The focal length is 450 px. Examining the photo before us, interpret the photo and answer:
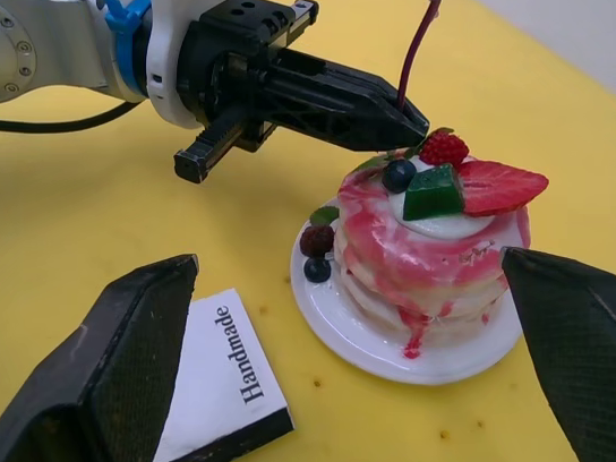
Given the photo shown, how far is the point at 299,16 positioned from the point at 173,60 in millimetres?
67

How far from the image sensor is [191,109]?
20.3 cm

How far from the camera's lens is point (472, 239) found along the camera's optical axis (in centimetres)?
17.9

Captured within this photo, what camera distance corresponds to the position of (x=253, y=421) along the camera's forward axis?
0.190 metres

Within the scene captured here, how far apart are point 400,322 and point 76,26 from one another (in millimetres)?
199

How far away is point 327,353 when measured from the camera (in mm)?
223

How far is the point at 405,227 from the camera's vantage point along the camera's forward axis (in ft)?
0.598

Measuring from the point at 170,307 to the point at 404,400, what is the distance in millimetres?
159

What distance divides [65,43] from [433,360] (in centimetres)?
22.7

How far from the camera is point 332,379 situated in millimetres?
215

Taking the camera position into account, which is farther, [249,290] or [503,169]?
[249,290]

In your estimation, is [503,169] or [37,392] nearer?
[37,392]

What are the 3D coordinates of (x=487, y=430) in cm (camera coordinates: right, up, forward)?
(8.2, -9.2, 20.5)

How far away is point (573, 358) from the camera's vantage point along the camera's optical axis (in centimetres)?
7.5

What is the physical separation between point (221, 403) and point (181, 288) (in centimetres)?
12.1

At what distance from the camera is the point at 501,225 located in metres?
0.183

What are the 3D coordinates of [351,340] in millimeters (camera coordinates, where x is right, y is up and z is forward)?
(21, -52, 215)

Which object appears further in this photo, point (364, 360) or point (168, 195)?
point (168, 195)

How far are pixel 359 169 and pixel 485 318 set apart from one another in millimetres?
97

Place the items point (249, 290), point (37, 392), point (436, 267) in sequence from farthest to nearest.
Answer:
1. point (249, 290)
2. point (436, 267)
3. point (37, 392)

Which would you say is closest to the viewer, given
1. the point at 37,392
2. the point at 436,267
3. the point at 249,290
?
the point at 37,392

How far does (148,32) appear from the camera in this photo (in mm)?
195

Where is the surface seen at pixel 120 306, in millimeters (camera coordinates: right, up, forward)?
(-30, -12, 72)
